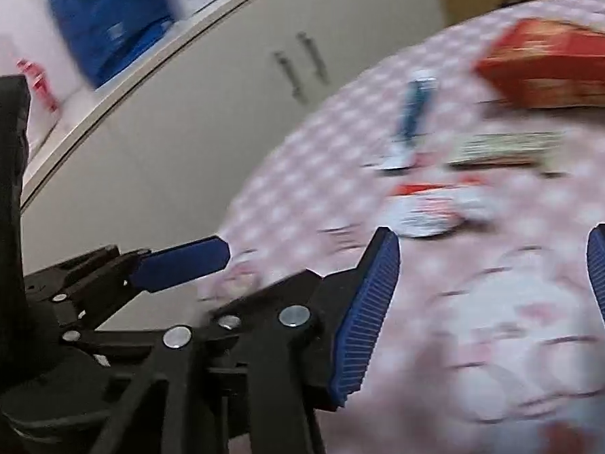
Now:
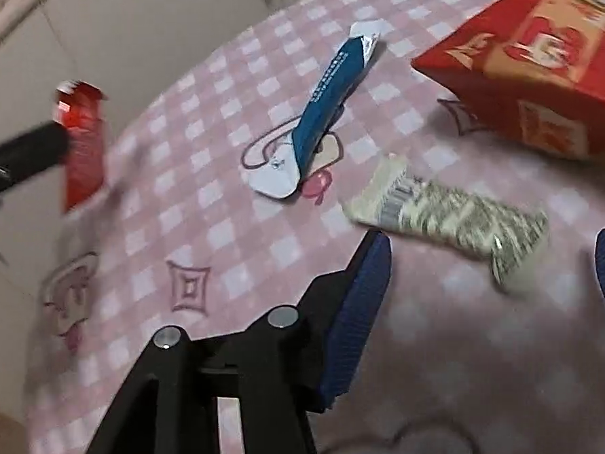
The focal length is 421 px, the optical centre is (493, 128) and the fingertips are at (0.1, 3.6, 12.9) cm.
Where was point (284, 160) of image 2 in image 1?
[397, 152]
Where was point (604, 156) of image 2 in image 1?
[582, 98]
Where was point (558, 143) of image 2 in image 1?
[553, 99]
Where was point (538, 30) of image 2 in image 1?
[529, 39]
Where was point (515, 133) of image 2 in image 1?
[527, 103]
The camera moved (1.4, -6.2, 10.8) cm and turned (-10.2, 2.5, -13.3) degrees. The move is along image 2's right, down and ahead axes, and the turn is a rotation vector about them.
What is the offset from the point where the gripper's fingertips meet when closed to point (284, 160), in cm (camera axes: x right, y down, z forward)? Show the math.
Match in image 1: (397, 152)
Lens distortion: large, but it has little effect on this depth
Corrected for the turn = (397, 152) rotated by (10.2, -2.5, 13.3) degrees = (382, 52)
Shift in y = 52 - 160 = -108 px
Pixels from centre = 52 - 128 = -76 px
Depth = (focal length * move down - pixels from centre * move ahead) / shift = (421 * (-6.2) - (-76) * 10.8) / (-108) = (-2610.2 - (-820.8)) / (-108) = -1789.4 / (-108) = 16.6 cm
Right of the camera: about -9.1 cm
Down from the camera: about 1.4 cm
From the fingertips = (right, down, depth) - fingertips = (-9.1, 1.4, 16.6) - (0.1, 3.6, 12.9) = (-9.2, -2.2, 3.7) cm
Is that point where the fingertips would close? no
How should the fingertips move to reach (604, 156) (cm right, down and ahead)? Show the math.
Match in image 1: (582, 98)
Lens distortion: small
Corrected for the turn = (582, 98) rotated by (10.2, -2.5, 13.3) degrees = (578, 42)
Shift in y = 42 - 156 = -114 px
Pixels from centre = 42 - 128 = -86 px
Depth = (focal length * move down - pixels from centre * move ahead) / shift = (421 * (-6.2) - (-86) * 10.8) / (-114) = (-2610.2 - (-928.8)) / (-114) = -1681.4 / (-114) = 14.7 cm
Right of the camera = (x - centre x) * depth / focal length = (604 - 493) * 14.7 / 421 = 3.9 cm
Down from the camera = (y - centre y) * depth / focal length = (156 - 128) * 14.7 / 421 = 1.0 cm
From the fingertips = (right, down, depth) - fingertips = (3.9, 1.0, 14.7) - (0.1, 3.6, 12.9) = (3.8, -2.6, 1.8) cm
Is that point where the fingertips would close? no
